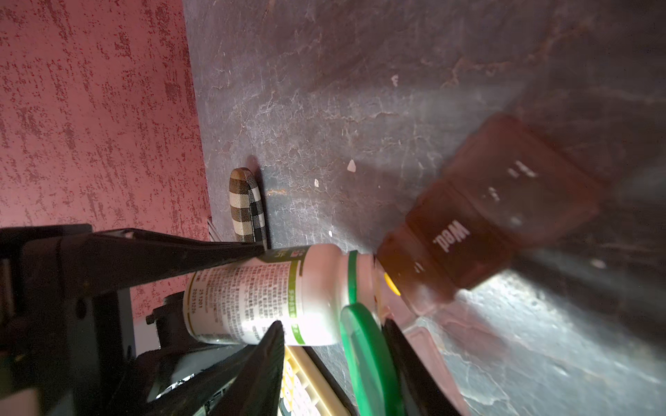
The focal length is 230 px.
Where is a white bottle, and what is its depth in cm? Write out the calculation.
Position in the image: (295, 285)
Opposite edges: (185, 291), (378, 296)
Span in the image = √((378 - 185)² + (296 - 291)²) = 193 px
Physical span ≈ 10.2 cm
Depth = focal length · physical span / span in the image = 230 · 10.2 / 193 = 12.2 cm
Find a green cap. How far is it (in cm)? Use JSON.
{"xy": [375, 384], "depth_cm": 7.3}
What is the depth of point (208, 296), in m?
0.122
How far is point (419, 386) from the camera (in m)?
0.062
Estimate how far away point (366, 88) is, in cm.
14.8
